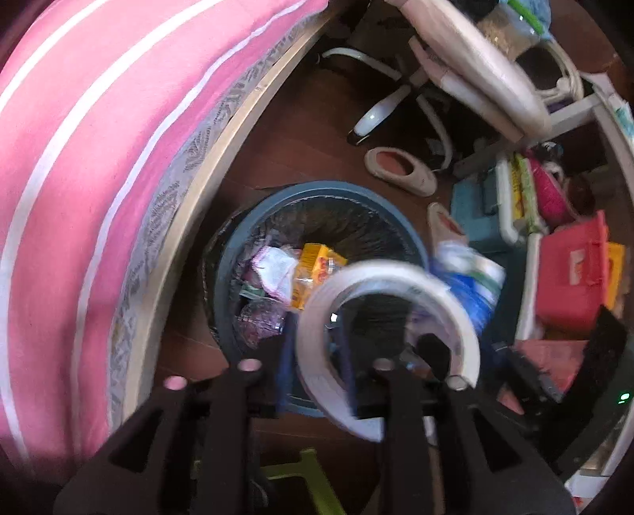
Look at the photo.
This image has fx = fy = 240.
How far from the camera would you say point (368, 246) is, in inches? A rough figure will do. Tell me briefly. In this image, the depth of point (368, 246) is roughly 14 inches.
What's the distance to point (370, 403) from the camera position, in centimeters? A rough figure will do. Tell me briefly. Point (370, 403) appears at a camera distance of 6 centimeters.
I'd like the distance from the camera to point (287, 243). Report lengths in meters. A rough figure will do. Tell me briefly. The distance from the camera to point (287, 243) is 0.40 meters.
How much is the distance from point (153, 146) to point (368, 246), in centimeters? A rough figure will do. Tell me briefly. A straight line from point (153, 146) to point (368, 246) would be 31 centimeters long.
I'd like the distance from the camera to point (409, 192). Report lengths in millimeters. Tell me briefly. Point (409, 192) is at a depth of 696 millimeters.
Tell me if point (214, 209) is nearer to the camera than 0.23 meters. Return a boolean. false
